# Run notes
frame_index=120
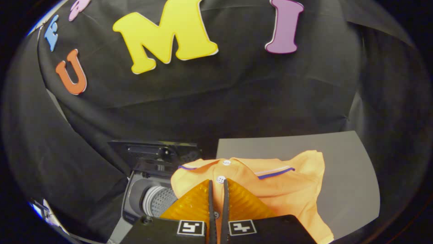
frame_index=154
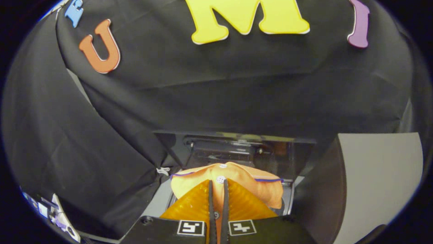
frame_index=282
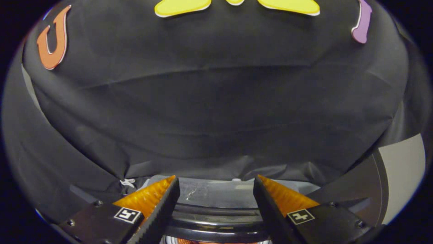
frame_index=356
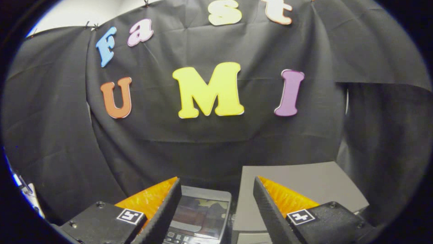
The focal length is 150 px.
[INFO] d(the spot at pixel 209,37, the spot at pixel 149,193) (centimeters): 81.6
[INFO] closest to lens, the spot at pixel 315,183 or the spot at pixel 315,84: spot at pixel 315,183
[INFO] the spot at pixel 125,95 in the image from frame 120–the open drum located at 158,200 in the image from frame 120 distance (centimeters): 61.8
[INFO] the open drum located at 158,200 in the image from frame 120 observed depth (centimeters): 57.8
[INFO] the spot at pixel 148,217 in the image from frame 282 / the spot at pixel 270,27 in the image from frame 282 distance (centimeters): 40.6
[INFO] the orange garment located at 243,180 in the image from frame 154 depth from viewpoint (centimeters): 13.6
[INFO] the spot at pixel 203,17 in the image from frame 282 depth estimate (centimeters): 23.9
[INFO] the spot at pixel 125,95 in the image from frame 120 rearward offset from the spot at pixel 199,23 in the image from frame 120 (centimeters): 24.8
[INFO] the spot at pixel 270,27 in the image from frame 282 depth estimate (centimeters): 25.1
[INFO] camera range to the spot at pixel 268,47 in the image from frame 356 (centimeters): 63.7
